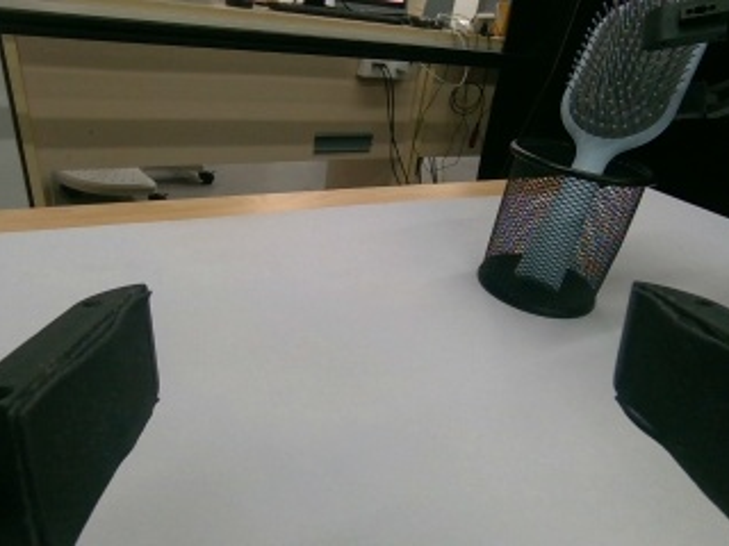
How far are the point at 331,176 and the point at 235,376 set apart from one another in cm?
199.4

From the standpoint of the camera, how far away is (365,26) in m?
1.405

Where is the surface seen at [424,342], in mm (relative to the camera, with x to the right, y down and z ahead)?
(34, 39, 284)

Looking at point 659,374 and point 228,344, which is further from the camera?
point 228,344

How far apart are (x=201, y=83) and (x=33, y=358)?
1386mm

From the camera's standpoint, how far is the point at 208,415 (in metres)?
0.209

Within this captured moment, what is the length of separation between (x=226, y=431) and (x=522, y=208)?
0.738 ft

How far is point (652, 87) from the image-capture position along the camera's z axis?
32.0cm

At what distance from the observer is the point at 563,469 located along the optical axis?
0.712 feet

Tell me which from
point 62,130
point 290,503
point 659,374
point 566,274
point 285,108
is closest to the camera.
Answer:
point 659,374

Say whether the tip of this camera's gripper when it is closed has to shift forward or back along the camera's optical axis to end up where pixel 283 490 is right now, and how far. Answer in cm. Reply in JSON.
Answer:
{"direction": "forward", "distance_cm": 7.1}

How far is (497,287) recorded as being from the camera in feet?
1.128

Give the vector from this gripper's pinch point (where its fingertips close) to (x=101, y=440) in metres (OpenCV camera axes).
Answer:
(-0.041, 0.018, -0.043)

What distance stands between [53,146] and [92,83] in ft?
0.626

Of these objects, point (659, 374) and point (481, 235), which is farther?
point (481, 235)

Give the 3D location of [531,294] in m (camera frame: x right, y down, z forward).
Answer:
(0.108, 0.014, 0.330)

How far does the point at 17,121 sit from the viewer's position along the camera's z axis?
42.59 inches

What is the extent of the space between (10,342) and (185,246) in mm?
133

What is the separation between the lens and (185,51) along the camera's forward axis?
122.3 centimetres

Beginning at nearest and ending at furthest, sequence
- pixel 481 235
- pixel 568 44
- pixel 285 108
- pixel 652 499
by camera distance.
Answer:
pixel 652 499 → pixel 481 235 → pixel 568 44 → pixel 285 108

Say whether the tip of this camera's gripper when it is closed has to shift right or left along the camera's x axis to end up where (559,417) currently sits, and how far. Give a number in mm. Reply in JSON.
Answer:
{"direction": "right", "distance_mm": 92}

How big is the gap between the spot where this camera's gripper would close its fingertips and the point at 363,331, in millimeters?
174

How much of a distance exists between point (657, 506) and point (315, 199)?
0.381 m

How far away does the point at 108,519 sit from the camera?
0.526 ft

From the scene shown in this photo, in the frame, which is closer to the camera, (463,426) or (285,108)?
(463,426)

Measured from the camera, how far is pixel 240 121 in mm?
1404

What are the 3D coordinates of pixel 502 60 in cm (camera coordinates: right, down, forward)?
(39.1, -61.0, 143.7)
